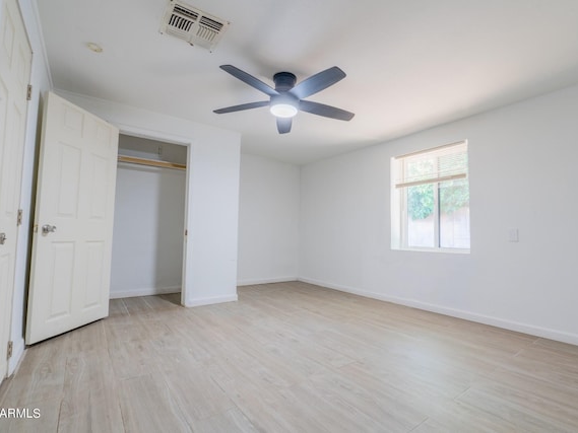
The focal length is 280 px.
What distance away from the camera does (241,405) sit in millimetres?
1600

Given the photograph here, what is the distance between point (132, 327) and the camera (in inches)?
112

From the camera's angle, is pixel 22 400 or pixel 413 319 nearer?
pixel 22 400

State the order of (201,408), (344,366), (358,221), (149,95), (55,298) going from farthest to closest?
1. (358,221)
2. (149,95)
3. (55,298)
4. (344,366)
5. (201,408)

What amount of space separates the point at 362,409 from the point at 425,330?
5.48ft

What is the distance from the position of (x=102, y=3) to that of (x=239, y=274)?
4.16 m

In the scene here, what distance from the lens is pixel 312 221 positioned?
5675mm

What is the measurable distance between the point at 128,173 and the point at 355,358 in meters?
3.99

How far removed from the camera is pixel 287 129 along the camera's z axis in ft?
10.1

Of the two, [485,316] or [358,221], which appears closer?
[485,316]

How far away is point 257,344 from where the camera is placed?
247 centimetres

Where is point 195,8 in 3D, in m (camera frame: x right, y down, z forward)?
(-0.60, -1.35, 1.83)

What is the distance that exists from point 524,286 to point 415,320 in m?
1.13

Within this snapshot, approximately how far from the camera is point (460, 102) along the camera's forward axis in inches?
119

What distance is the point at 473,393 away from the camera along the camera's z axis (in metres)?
1.74

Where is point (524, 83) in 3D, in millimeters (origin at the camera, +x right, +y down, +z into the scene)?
(2205, -1244, 2613)

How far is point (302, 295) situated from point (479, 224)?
103 inches

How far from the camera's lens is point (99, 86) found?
2892 mm

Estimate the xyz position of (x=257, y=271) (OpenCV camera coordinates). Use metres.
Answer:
(-0.60, 1.05, 5.42)

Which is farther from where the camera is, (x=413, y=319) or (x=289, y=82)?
(x=413, y=319)

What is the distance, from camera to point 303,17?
188 cm

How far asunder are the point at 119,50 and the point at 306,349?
291 centimetres

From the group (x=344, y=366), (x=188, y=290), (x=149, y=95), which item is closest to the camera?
(x=344, y=366)
